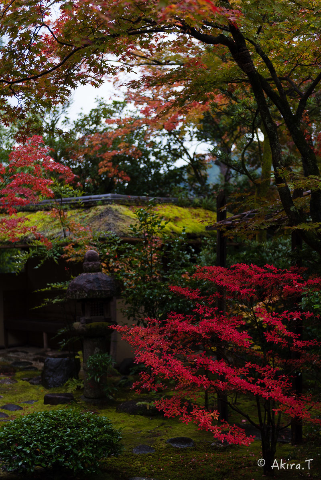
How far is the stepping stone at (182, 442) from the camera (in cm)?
546.5
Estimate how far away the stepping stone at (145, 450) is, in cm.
520.3
